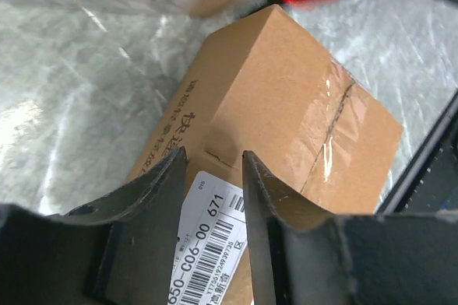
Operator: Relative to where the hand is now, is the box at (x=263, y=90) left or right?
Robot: right
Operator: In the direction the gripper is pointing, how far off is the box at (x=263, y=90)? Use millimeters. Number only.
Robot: 41
